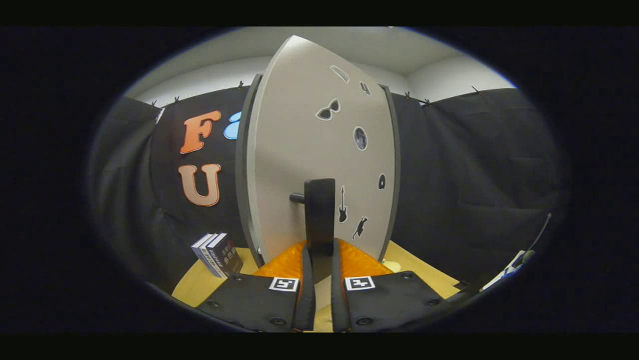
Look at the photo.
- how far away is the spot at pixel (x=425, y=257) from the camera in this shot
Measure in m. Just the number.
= 1.013
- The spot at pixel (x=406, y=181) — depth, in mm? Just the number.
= 1020
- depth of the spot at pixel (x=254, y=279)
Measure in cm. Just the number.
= 7.3
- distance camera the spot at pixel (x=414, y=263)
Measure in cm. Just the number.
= 68.1
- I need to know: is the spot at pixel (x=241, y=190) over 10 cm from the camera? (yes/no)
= Yes.
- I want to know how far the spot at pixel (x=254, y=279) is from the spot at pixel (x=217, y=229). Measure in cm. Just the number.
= 93.0
